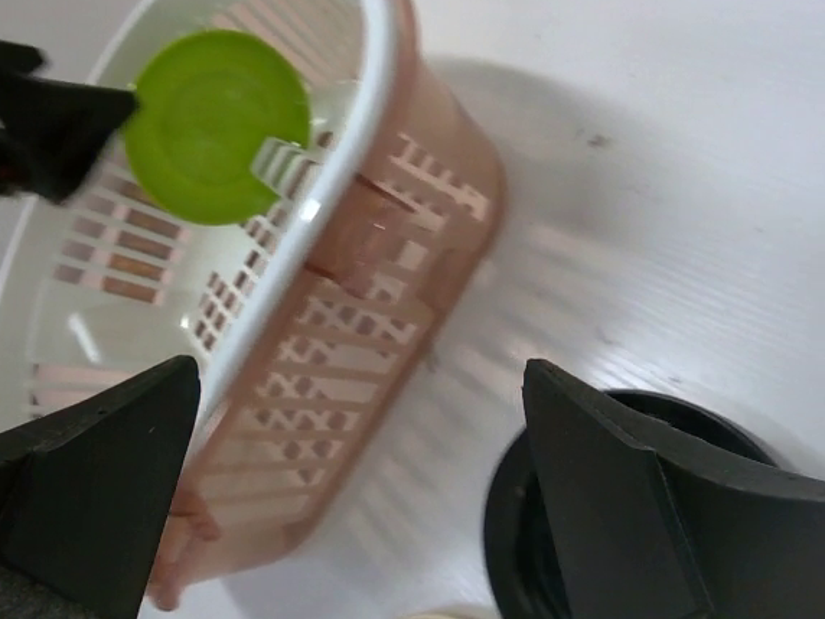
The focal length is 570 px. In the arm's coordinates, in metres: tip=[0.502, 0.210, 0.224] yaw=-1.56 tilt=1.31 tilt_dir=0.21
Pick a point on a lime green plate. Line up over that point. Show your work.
Lime green plate: pixel (218, 93)
Spot straight below the gripper: (603, 444)
Error right in the picture ≈ -0.213 m
Error up in the picture ≈ 0.262 m
Picture right, in the arm's axes = (cos(yaw), sin(yaw)) = (cos(-1.56), sin(-1.56)) = (0.011, -1.000)
Picture up, in the arm's axes = (-sin(yaw), cos(yaw)) = (1.000, 0.011)
Move = error right × picture right + error up × picture up = -0.213 × (0.011, -1.000) + 0.262 × (1.000, 0.011) = (0.260, 0.216) m
Target = tip + move = (0.502, 0.210) + (0.260, 0.216) = (0.762, 0.426) m
Distance to move = √(0.260² + 0.216²) = 0.338 m
Lined up before moving (within 0.02 m)? 0.338 ≥ 0.02, so no
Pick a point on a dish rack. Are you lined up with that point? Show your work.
Dish rack: pixel (307, 308)
Spot straight below the gripper: (603, 444)
Error right in the picture ≈ -0.083 m
Error up in the picture ≈ 0.054 m
Picture right, in the arm's axes = (cos(yaw), sin(yaw)) = (cos(-1.56), sin(-1.56)) = (0.011, -1.000)
Picture up, in the arm's axes = (-sin(yaw), cos(yaw)) = (1.000, 0.011)
Move = error right × picture right + error up × picture up = -0.083 × (0.011, -1.000) + 0.054 × (1.000, 0.011) = (0.053, 0.084) m
Target = tip + move = (0.502, 0.210) + (0.053, 0.084) = (0.555, 0.294) m
Distance to move = √(0.053² + 0.084²) = 0.099 m
Lined up (within 0.02 m)? 0.099 ≥ 0.02, so no
